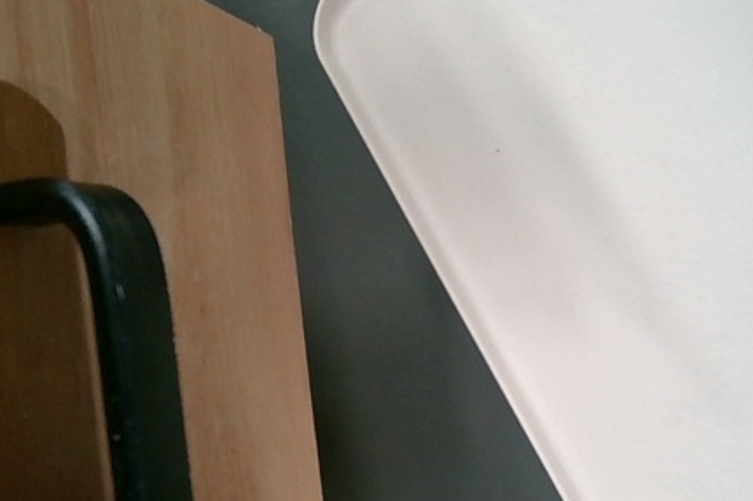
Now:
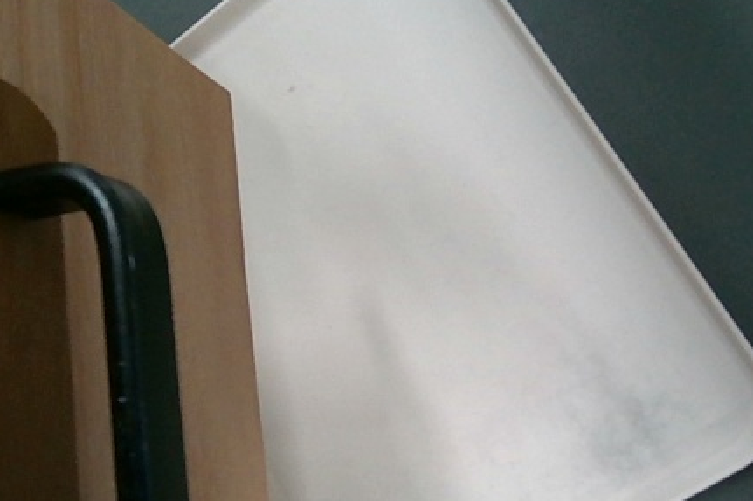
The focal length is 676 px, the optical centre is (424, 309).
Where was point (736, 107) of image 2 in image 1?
out of view
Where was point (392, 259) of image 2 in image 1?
[686, 162]
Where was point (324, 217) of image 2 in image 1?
[600, 113]
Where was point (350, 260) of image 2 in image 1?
[632, 164]
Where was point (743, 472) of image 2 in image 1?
out of view
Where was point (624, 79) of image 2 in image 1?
out of view
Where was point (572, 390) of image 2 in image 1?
out of view
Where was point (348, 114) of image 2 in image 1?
out of view
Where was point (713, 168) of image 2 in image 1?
out of view
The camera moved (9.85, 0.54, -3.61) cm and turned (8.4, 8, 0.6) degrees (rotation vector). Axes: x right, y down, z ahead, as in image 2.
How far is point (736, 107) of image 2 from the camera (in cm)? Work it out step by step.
In image 1: out of view, so can't triangulate
Estimated depth ~ 34.2 cm
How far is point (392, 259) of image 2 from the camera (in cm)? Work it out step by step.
In image 1: (686, 162)
Lens distortion: small
Without the rotation = (686, 162) rotated by (-8.4, -8, -0.6) degrees = (577, 265)
Disparity in x = 577 - 392 = 185 px
Pixels from centre = 577 - 424 = 153 px
Depth = (focal length * move right - pixels from centre * move ahead) / disparity = (676 * 9.85 - 153 * (-3.61)) / 185 = (6658.6 - (-552.33)) / 185 = 7210.93 / 185 = 39.0 cm
